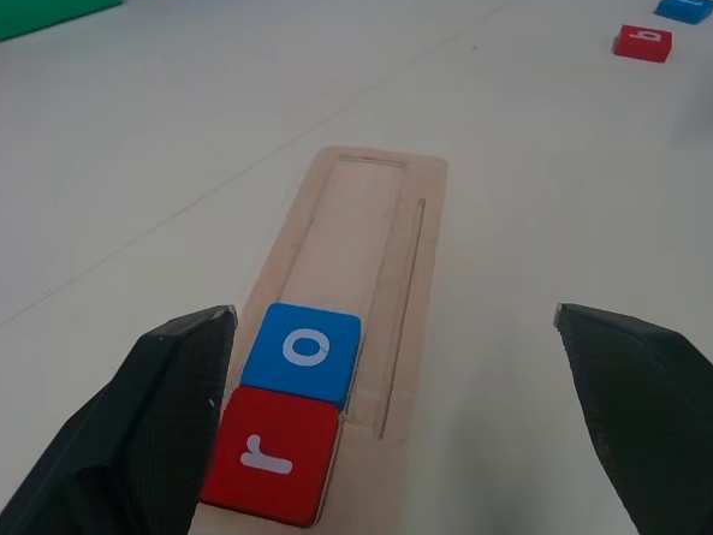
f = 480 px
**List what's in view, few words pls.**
Wooden tray, red and blue letter blocks, pale table, green object, dark gripper fingers

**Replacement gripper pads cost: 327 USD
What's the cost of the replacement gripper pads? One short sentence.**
The replacement gripper pads cost 327 USD.

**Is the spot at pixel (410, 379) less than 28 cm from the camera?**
yes

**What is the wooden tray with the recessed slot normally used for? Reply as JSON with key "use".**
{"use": "holding letter tiles in a row to spell words"}

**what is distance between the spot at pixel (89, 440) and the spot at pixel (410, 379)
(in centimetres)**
9.7

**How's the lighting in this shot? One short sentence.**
The lighting is soft and a bit dim, with faint shadows on the table.

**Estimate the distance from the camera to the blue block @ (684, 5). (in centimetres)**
35.3

